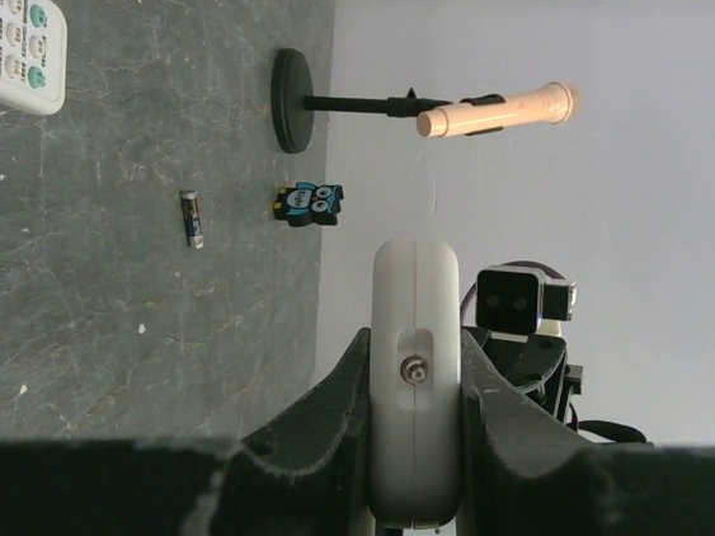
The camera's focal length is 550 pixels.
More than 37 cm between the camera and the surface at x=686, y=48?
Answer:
yes
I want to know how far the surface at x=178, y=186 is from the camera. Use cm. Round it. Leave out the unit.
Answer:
41
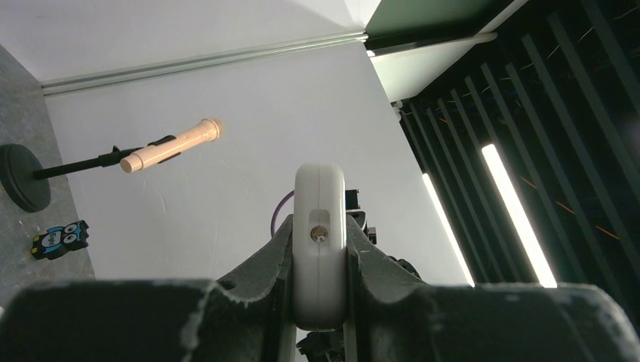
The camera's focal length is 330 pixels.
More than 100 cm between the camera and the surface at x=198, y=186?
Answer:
no
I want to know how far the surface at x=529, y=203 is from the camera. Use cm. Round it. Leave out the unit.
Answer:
203
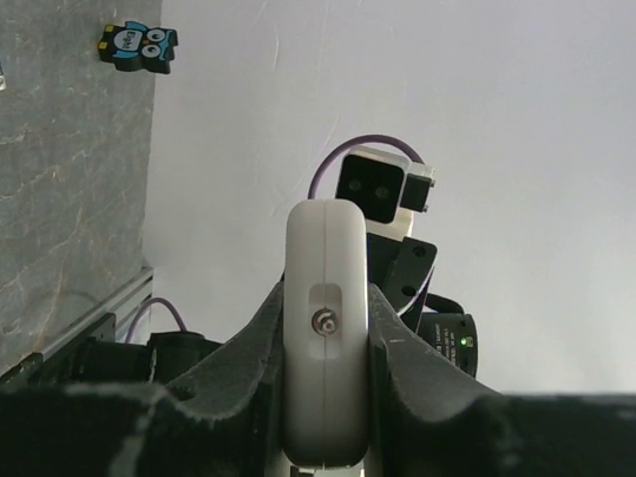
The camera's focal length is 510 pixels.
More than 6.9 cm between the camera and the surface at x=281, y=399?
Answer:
yes
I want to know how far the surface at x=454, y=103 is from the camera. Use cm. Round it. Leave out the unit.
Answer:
81
